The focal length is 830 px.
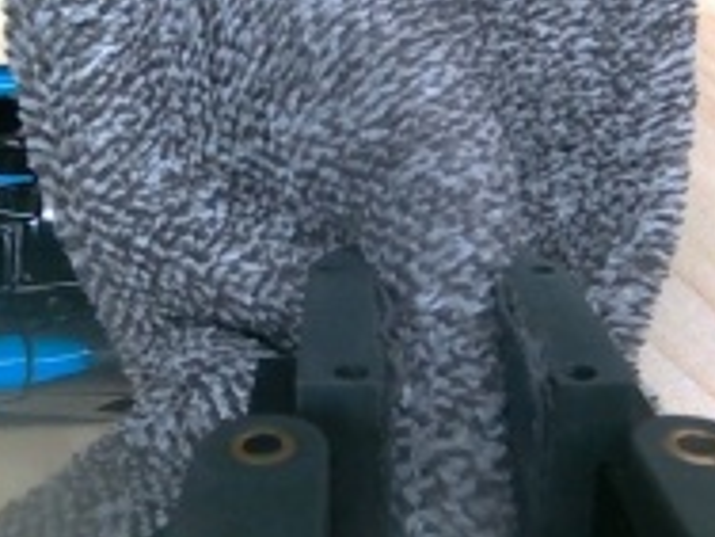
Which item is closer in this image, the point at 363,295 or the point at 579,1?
the point at 363,295

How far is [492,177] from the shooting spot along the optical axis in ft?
0.319

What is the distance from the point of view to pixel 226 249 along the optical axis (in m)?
0.095

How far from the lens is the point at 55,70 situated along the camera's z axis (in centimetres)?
9.3

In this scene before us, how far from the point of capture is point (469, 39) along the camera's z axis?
0.336 feet

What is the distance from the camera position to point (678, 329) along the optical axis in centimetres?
16.2

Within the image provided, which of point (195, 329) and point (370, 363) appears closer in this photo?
point (370, 363)

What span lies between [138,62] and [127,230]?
0.064 ft

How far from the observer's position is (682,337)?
162 millimetres

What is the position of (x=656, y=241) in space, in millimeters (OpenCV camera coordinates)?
(40, -4, 110)

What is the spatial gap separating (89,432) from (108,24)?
0.084 m

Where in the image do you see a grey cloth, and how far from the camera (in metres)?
[351, 59], 0.097 metres

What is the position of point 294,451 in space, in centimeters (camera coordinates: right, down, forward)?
(-0.5, 1.5, 6.7)

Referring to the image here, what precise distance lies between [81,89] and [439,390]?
52 millimetres

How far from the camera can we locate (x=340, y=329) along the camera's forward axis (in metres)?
0.080

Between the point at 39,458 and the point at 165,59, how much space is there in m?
0.088

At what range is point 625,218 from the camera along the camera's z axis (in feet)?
0.359
